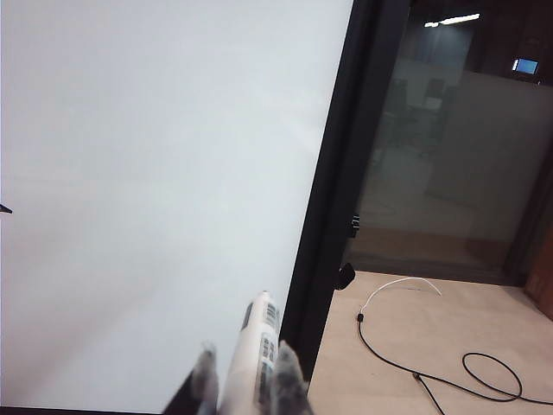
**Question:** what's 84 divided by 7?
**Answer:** 12

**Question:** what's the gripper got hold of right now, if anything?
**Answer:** a white marker-like stick with dark printing

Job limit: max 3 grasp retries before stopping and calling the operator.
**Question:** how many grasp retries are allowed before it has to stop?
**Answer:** 3 retries

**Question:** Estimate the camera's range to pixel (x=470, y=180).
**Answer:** 234 cm.

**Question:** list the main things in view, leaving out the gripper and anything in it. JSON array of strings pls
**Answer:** ["white board or panel", "black frame", "dark glass panel", "black and white cable", "light tan floor"]

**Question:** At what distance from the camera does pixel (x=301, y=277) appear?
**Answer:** 35 cm.

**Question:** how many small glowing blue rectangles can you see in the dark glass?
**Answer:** There is one, near the top right.

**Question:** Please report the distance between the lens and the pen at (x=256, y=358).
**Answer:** 10 cm.

